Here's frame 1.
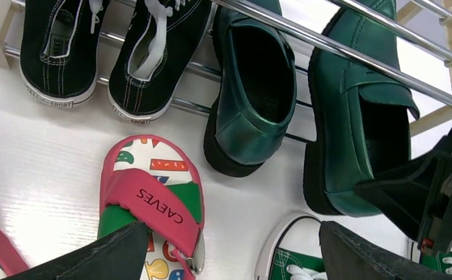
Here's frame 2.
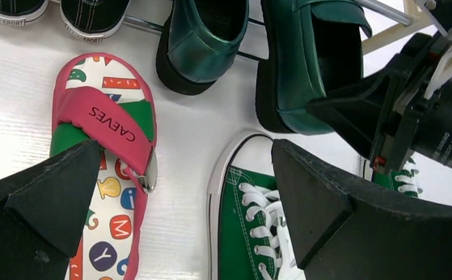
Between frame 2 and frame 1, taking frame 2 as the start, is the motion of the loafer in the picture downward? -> Yes
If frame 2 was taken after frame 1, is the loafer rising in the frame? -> Yes
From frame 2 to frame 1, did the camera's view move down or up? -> Up
